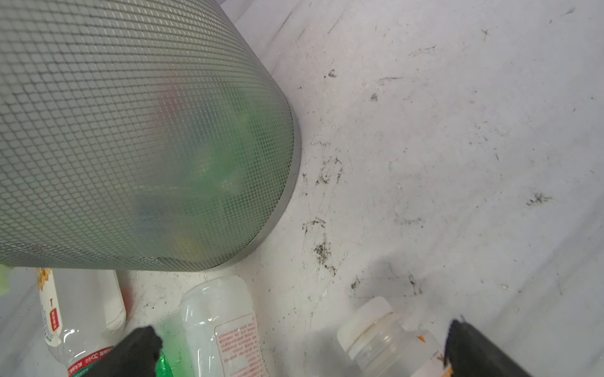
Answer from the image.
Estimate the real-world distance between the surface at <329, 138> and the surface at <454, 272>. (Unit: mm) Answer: 146 millimetres
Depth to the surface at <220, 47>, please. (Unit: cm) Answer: 19.5 centimetres
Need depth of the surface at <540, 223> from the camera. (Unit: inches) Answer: 8.0 inches
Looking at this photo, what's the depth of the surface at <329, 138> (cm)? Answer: 29.4 centimetres
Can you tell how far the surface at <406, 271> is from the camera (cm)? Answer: 23.3 centimetres
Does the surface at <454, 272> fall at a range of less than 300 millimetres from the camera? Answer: yes
